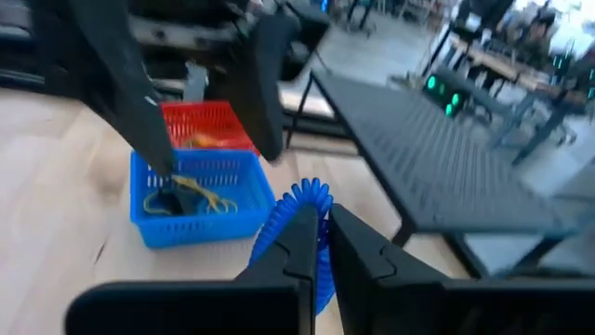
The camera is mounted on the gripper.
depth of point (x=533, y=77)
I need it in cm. Depth: 271.8 cm.
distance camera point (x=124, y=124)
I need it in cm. Estimated at 11.9 cm.
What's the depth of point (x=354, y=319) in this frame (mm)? Its depth is about 74 mm.
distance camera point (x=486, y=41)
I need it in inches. Around 129.1 in.
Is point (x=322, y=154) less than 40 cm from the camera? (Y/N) N
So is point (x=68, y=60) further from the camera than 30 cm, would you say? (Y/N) N
